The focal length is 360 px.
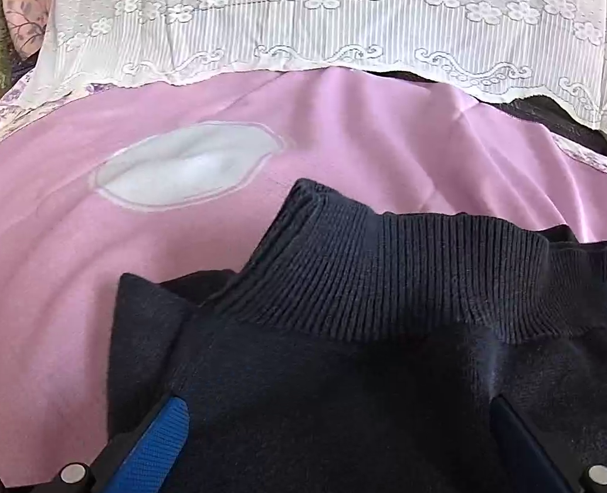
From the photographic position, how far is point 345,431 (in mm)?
101

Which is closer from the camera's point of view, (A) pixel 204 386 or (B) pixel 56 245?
(A) pixel 204 386

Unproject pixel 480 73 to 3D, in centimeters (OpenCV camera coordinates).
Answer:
(24.9, -26.5, 44.2)

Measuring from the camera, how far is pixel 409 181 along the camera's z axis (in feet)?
0.82

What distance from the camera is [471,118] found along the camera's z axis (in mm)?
349

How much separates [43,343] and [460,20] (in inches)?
22.38

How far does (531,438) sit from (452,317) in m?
0.06

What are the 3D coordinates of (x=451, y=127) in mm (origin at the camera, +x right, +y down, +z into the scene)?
(134, -115, 304)

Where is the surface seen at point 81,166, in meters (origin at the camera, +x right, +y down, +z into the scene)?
(-0.195, -0.077, 0.268)

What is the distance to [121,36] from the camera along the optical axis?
475 millimetres

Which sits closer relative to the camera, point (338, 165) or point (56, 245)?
point (56, 245)

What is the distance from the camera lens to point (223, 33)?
464mm

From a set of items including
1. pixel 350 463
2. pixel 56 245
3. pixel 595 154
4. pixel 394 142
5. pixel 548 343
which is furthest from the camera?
pixel 595 154

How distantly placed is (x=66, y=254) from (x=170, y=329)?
0.325ft

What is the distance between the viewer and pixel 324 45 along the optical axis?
0.46 m

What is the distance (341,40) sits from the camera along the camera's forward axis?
45.1 centimetres

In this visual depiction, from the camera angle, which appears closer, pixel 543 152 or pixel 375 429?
pixel 375 429

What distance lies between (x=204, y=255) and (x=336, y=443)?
0.385 feet

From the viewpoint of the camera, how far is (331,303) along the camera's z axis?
133 millimetres

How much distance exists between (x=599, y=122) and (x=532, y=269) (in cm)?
50.4

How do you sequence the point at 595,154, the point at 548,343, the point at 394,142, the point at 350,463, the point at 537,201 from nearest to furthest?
the point at 350,463 < the point at 548,343 < the point at 537,201 < the point at 394,142 < the point at 595,154

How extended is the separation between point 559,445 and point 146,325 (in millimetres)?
143

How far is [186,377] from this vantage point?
11.3cm
